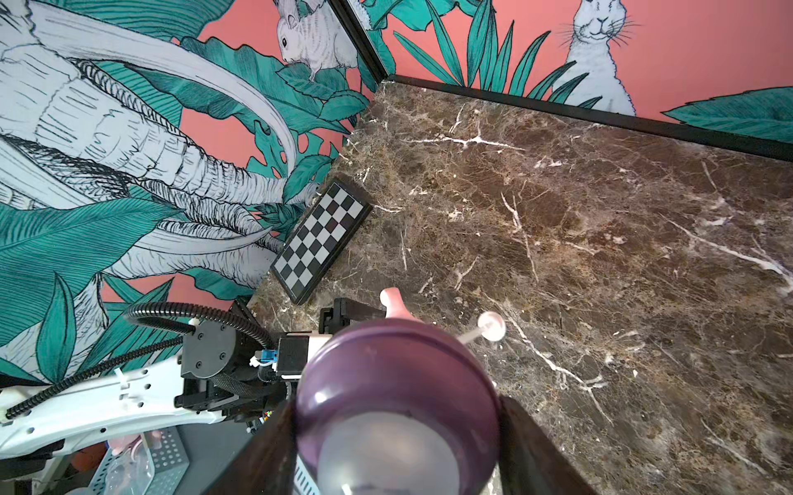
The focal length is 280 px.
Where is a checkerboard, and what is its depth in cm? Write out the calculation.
Location: (315, 244)
Endpoints: (284, 287), (353, 191)
Span in pixels = √((353 − 284)² + (287 − 191)²) = 118 px
Actual span ≈ 27.5 cm
Distance from the camera = focal length × actual span / span in pixels = 280 × 27.5 / 118 = 65.3 cm
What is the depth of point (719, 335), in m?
0.343
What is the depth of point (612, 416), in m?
0.367
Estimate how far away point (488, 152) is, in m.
0.559
